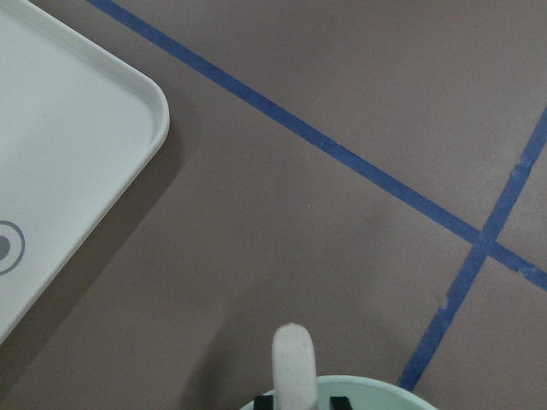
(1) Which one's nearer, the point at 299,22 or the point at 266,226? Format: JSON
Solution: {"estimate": "point at 266,226"}
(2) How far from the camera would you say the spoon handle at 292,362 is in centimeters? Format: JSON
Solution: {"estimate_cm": 16.0}
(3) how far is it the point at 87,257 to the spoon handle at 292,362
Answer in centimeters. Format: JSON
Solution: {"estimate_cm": 13.9}
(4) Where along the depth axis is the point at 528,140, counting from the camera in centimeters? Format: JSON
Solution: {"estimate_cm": 25.1}
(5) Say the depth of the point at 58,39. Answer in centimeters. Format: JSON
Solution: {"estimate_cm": 26.2}
